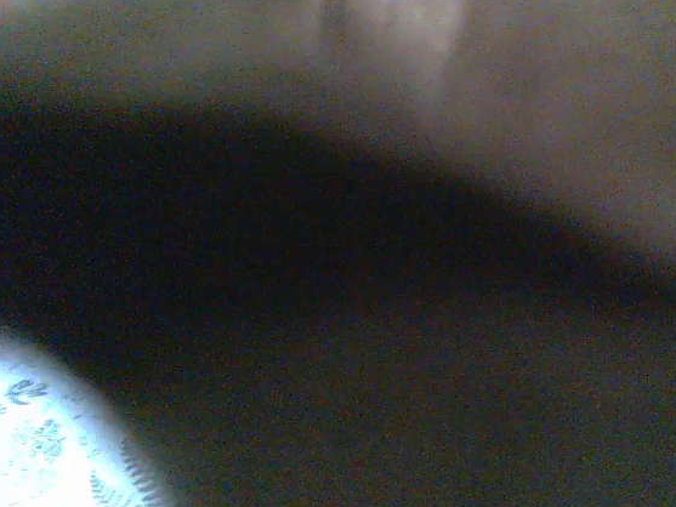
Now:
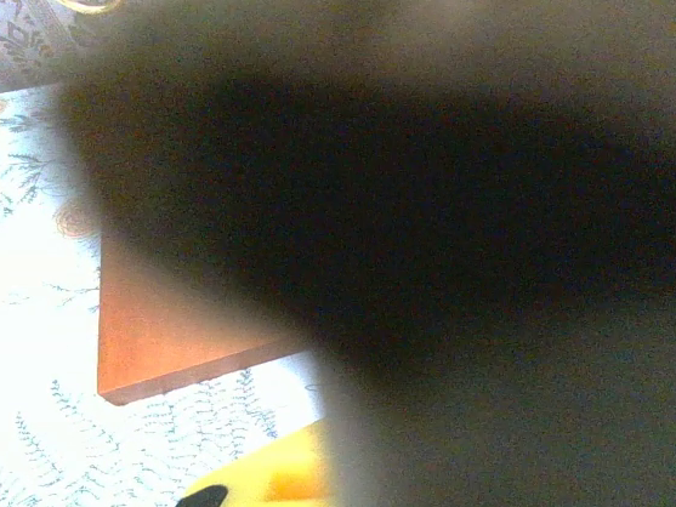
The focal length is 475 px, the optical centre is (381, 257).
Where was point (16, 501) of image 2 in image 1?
out of view
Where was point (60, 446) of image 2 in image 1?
[125, 504]
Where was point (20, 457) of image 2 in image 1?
out of view
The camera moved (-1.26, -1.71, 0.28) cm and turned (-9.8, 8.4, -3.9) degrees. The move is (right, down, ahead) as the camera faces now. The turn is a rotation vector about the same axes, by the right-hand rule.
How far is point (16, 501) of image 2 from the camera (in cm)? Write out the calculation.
In image 1: out of view, so can't triangulate
Estimated depth ≈ 20.2 cm
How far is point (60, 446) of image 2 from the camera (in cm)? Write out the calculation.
In image 1: (125, 504)
Lens distortion: small
Without the rotation = (125, 504) rotated by (9.8, -8.4, 3.9) degrees = (35, 406)
Parallax in y = 406 - 446 = -40 px
Pixels from centre = 406 - 257 = 149 px
Depth = (focal length * move down - pixels from centre * move ahead) / parallax = (475 * (-1.71) - 149 * 0.28) / (-40) = (-812.25 - 41.72) / (-40) = -853.97 / (-40) = 21.3 cm
